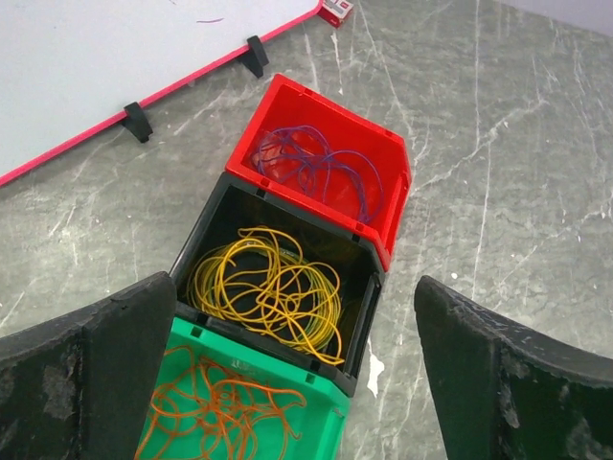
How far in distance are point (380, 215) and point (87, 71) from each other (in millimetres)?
301

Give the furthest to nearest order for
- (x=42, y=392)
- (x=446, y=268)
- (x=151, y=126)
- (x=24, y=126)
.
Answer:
(x=446, y=268) → (x=151, y=126) → (x=24, y=126) → (x=42, y=392)

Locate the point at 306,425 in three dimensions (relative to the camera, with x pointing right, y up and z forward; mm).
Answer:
(0, -166, 349)

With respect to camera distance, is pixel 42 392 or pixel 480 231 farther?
pixel 480 231

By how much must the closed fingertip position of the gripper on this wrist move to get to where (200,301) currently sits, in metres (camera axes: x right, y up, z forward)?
(-0.084, -0.042, 0.199)

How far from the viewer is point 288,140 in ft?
1.42

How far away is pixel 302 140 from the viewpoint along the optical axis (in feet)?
1.43

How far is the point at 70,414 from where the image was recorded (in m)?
0.09

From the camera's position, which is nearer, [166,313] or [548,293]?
[166,313]

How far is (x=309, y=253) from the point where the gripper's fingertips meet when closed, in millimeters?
244

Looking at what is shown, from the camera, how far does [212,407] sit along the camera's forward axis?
34.0 centimetres

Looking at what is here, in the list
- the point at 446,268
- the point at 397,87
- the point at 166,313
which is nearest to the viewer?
the point at 166,313

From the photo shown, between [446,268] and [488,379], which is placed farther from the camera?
[446,268]

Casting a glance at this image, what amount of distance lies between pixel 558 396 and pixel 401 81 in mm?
546

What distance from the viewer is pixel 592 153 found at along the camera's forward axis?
0.64 m

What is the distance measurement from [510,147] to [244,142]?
41.1cm

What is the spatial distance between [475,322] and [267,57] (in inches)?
16.50

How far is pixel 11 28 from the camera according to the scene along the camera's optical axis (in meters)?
0.32

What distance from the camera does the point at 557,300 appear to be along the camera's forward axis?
50.8 cm

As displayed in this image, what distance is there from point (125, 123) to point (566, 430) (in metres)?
0.41

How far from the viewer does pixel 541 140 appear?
0.61 metres

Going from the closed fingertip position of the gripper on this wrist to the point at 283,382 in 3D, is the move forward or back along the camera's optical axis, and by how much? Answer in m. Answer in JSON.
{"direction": "forward", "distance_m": 0.160}

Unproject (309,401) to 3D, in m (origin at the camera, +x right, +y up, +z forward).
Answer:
(0.003, -0.143, 0.343)

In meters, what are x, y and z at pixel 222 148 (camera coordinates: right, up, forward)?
(-0.087, 0.085, 0.433)

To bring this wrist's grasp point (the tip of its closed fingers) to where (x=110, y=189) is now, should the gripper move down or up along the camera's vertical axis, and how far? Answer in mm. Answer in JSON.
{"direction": "up", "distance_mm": 56}

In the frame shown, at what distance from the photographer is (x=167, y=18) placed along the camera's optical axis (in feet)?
1.26

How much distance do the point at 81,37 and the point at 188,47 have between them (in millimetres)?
94
